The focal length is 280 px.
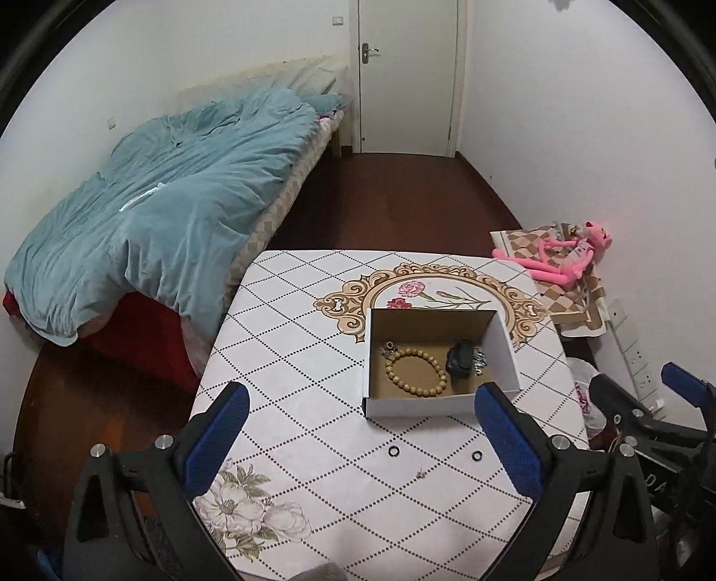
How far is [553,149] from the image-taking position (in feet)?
2.833

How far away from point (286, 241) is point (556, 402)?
4.227 ft

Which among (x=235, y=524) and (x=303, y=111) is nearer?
(x=235, y=524)

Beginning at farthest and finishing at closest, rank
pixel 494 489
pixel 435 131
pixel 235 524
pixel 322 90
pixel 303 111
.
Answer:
pixel 435 131
pixel 322 90
pixel 303 111
pixel 494 489
pixel 235 524

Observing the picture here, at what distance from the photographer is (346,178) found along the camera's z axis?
1829mm

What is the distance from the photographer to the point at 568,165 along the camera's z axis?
794 mm

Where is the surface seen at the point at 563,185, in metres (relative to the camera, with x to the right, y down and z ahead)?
(0.878, -0.510, 0.864)

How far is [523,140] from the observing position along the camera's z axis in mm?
1097

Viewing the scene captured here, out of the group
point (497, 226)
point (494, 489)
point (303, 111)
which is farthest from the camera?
point (497, 226)

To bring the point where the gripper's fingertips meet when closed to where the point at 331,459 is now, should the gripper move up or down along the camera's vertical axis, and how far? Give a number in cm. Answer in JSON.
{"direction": "down", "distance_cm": 14.8}

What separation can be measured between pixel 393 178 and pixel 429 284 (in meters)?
1.606

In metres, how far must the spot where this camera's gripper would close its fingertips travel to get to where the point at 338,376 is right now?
0.239

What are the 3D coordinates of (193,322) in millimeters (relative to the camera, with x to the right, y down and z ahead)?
(-271, 31, 387)

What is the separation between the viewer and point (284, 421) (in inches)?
12.43

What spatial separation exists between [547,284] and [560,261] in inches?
6.58

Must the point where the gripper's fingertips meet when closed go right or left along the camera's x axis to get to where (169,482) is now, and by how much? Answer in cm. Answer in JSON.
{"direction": "left", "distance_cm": 4.9}

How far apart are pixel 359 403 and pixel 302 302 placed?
19.7 centimetres

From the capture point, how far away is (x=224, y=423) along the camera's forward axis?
3.35 inches

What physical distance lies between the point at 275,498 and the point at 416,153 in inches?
102.77

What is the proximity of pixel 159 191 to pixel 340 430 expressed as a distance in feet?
1.725

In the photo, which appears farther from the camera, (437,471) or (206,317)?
(206,317)

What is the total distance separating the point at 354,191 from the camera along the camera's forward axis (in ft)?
5.502

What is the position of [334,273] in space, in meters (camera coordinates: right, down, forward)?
(-0.045, -0.055, 0.494)

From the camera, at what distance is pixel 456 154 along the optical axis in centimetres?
216.0

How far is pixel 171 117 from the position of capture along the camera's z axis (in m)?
1.318

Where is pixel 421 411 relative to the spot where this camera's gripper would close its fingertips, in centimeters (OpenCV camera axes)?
(7.3, 9.2, 16.8)

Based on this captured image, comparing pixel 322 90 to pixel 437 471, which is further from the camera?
pixel 322 90
